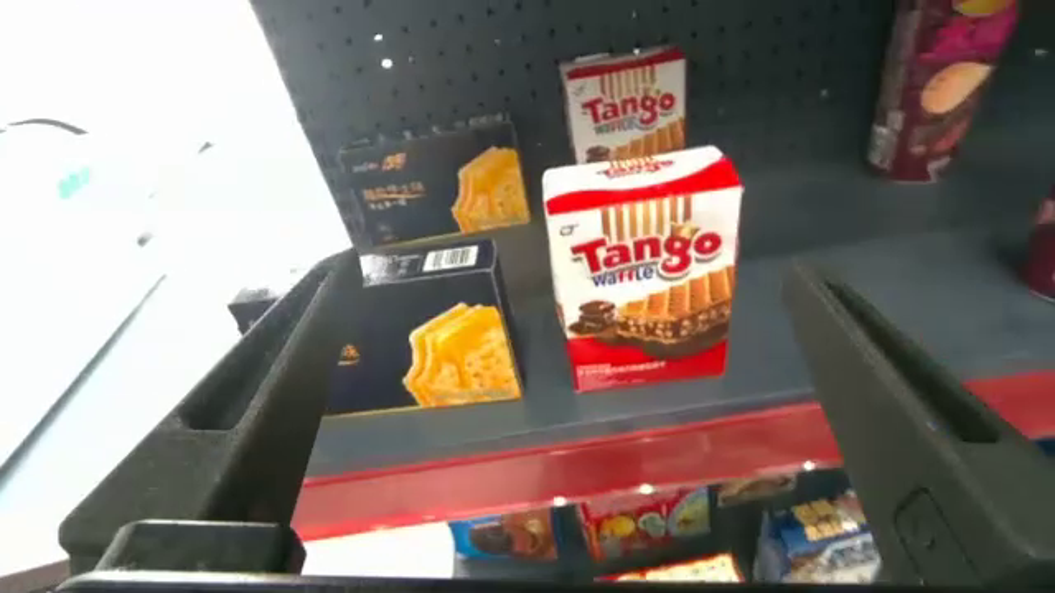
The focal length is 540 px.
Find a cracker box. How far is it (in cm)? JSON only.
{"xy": [643, 214], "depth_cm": 28.1}
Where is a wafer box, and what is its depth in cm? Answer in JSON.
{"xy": [437, 183], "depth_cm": 50.1}
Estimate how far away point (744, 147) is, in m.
0.543
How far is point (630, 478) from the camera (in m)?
0.335
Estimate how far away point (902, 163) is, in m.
0.482
